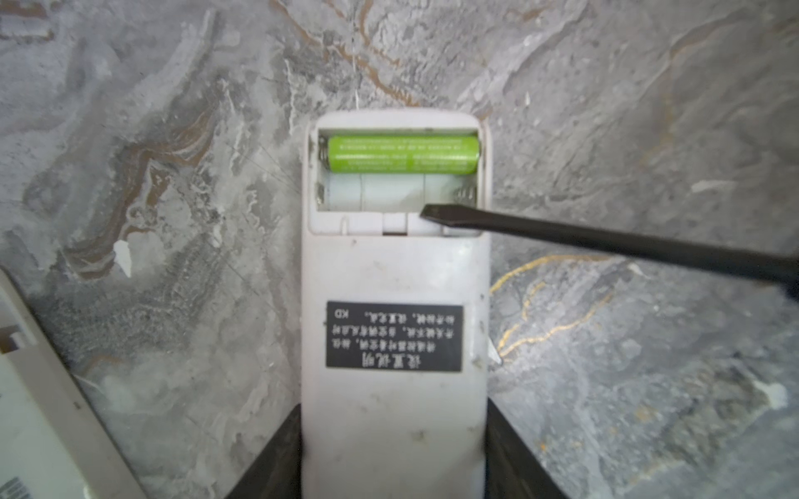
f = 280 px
Say the depth of the white remote control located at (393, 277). I need it in cm. Just the number.
=> 7.6
How should I move — left/right, up/down — so the gripper aims at the white remote control? I need it in cm.
=> 0.2 right; 4.9 up
